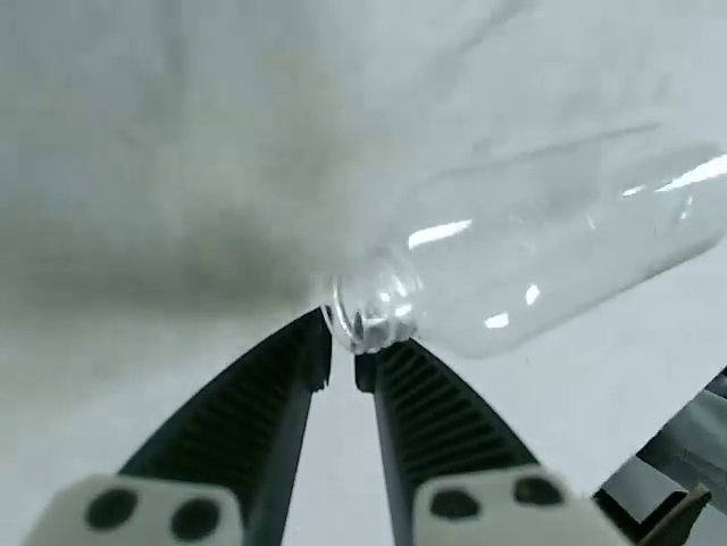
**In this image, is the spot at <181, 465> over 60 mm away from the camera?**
yes

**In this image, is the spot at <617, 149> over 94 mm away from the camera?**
yes

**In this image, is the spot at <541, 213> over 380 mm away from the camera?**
no

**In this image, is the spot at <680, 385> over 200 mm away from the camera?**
yes

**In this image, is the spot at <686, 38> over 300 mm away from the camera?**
no

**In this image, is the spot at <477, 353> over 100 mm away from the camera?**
yes

